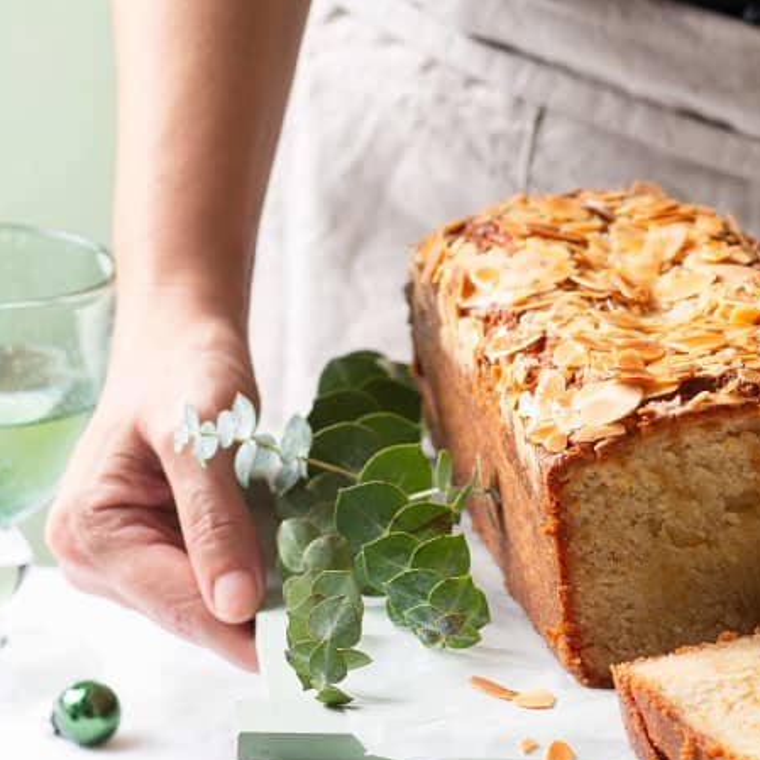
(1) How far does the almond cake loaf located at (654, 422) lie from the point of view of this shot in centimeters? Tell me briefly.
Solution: Maybe 75.2 centimetres.
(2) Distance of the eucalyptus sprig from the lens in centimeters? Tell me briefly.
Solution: I'd say 79.5 centimetres.
